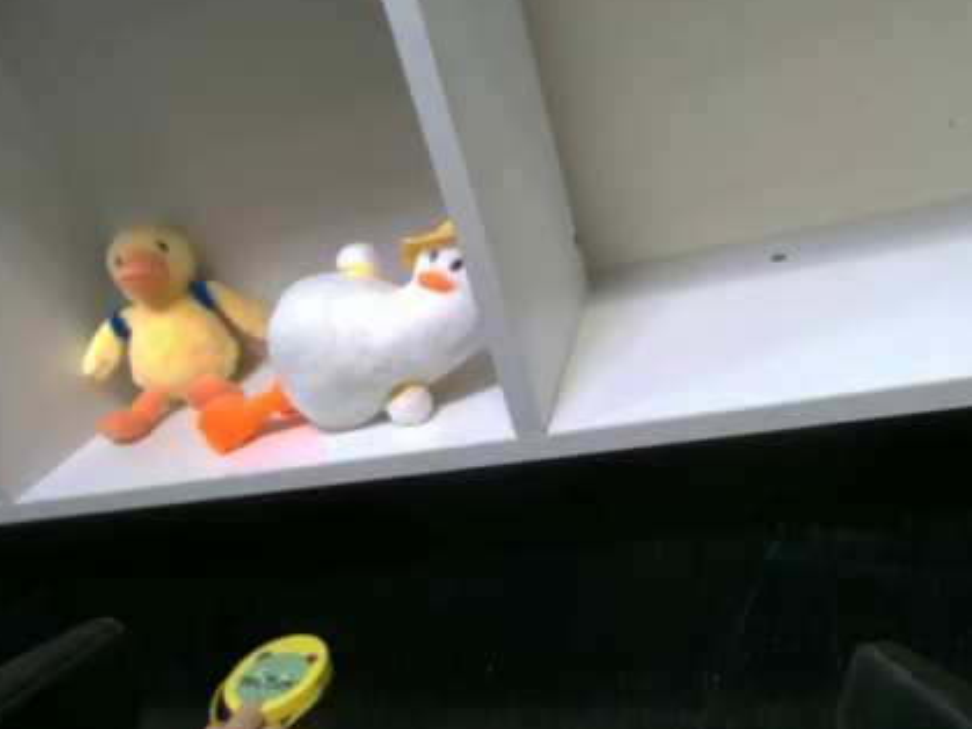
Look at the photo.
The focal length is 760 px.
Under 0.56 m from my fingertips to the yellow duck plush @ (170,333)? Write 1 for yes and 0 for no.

1

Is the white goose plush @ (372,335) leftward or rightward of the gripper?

My answer: left.

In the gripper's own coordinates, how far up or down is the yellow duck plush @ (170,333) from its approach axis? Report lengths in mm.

Go 104 mm down.

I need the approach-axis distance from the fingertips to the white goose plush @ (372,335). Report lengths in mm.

251 mm from the fingertips.

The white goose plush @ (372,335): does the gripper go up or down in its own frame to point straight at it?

Move the gripper down.

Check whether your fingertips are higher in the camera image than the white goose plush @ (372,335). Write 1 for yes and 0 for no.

0.

